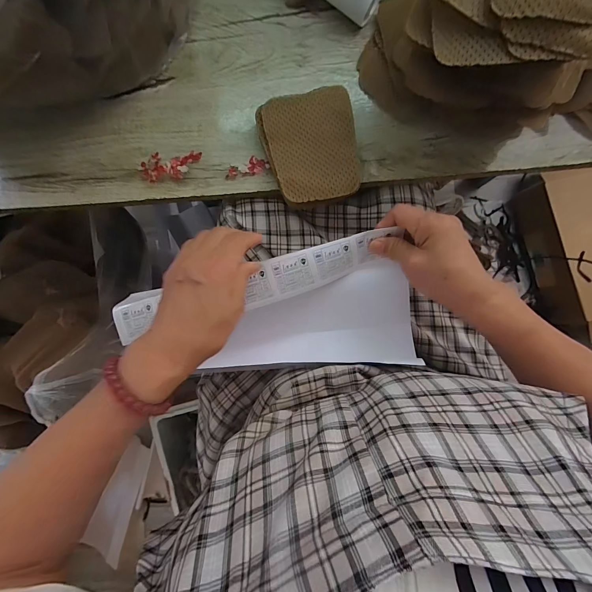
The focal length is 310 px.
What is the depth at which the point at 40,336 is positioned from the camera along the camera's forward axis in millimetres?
525

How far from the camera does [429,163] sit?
36.3 cm

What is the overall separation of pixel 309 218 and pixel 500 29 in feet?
0.776

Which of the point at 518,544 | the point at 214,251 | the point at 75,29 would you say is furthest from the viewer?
the point at 75,29

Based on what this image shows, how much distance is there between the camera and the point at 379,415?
0.207 meters

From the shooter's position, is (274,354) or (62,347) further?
(62,347)

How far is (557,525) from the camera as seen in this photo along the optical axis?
14.9 centimetres

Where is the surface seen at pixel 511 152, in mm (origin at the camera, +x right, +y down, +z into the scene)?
(251, -167, 364)

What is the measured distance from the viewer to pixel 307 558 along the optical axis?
0.455 feet

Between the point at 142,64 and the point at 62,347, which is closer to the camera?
the point at 142,64

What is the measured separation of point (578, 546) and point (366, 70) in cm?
44.4

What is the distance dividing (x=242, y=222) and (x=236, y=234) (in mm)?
102

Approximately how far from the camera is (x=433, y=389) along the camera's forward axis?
9.04 inches

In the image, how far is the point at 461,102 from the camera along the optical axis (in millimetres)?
304

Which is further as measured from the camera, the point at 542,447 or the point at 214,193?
the point at 214,193

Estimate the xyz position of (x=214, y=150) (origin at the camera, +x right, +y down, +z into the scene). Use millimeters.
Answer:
(-97, -175, 376)

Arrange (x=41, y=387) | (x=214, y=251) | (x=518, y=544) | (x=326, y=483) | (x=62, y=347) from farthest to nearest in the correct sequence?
(x=62, y=347), (x=41, y=387), (x=214, y=251), (x=326, y=483), (x=518, y=544)

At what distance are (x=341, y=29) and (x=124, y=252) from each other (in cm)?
45.3

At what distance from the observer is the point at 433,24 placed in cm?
26.1

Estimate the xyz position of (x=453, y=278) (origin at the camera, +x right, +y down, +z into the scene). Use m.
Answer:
(0.133, -0.015, 0.263)

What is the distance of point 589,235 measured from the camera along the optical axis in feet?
2.546

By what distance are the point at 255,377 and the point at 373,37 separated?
0.425 metres

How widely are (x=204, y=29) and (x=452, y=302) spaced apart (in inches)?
16.95
